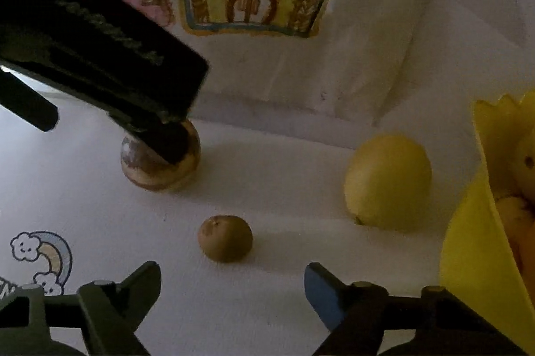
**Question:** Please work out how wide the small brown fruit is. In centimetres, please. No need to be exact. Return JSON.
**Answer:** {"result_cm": 3}

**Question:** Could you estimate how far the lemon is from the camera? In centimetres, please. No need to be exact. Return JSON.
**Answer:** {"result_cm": 17}

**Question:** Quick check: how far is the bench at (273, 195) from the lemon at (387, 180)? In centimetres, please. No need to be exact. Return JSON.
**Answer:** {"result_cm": 7}

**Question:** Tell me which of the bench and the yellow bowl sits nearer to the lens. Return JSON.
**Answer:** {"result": "yellow bowl"}

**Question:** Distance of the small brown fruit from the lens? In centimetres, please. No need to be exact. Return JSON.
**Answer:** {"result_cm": 17}

